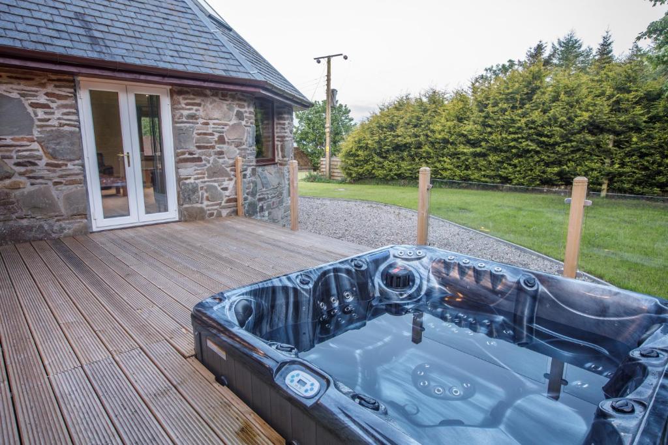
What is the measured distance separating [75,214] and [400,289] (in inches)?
167

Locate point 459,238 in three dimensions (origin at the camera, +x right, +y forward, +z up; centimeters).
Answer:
(137, 412, -18)

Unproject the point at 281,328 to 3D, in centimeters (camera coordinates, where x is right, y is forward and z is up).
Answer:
(-36, 260, -73)

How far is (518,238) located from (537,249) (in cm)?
25

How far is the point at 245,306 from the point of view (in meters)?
2.31

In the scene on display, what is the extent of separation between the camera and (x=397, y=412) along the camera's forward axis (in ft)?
6.96

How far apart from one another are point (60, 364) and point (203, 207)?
4.03m

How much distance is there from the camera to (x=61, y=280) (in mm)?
3303

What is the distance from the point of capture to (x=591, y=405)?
7.27ft

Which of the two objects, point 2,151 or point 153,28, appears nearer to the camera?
point 2,151

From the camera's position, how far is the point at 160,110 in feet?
17.6

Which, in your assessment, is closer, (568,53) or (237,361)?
(237,361)

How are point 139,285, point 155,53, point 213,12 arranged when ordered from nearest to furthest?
point 139,285 < point 155,53 < point 213,12

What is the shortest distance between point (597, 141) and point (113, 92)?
7805 mm

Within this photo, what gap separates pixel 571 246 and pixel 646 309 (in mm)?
915

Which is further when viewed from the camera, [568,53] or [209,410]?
[568,53]

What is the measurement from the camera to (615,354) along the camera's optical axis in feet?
7.91

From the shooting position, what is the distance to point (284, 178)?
7676mm

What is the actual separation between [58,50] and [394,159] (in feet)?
29.7

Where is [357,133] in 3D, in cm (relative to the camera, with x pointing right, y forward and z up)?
(81, 1317, 312)

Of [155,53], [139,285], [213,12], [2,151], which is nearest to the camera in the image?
[139,285]

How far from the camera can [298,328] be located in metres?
2.73

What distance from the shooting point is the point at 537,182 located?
290 inches
